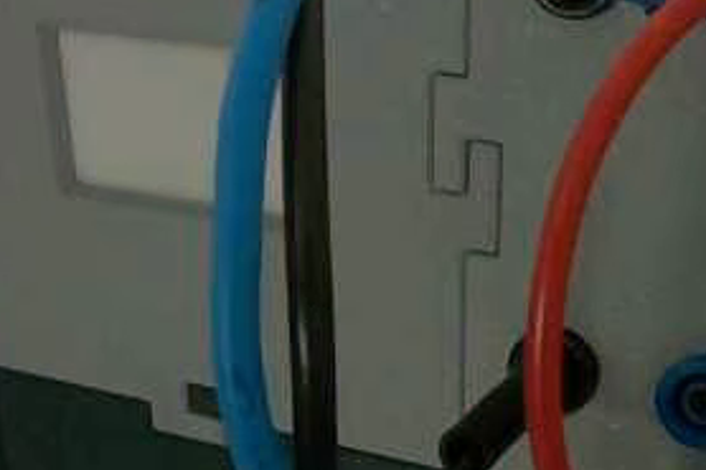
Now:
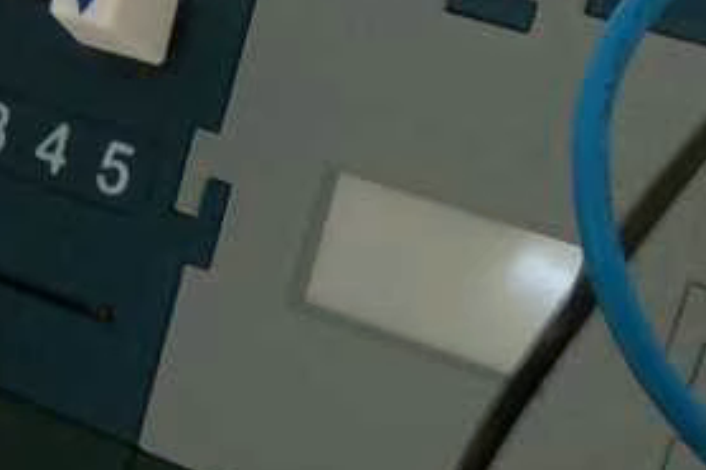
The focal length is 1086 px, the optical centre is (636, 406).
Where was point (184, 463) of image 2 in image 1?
[31, 371]
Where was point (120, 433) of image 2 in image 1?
out of view
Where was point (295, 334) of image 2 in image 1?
[78, 218]
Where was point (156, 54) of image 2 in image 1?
out of view
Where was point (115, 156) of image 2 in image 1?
out of view
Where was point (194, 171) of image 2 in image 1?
out of view
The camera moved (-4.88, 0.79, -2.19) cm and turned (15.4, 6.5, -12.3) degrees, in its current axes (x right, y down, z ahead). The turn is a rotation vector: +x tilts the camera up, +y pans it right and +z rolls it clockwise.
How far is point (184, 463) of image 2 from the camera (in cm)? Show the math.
In image 1: (31, 371)
Lens distortion: small
Corrected for the turn = (31, 371) rotated by (-15.4, -6.5, 12.3) degrees = (-159, 518)
Parallax in x = -159 − 184 = -343 px
Pixels from centre = -159 − 636 = -795 px
Depth = (focal length × move right − pixels from centre × move ahead) / parallax = (1086 × (-4.88) − (-795) × (-2.19)) / (-343) = (-5299.68 − 1741.05) / (-343) = -7040.73 / (-343) = 20.5 cm
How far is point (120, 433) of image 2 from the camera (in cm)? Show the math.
In image 1: out of view, so can't triangulate
Depth by eye ≈ 20.8 cm
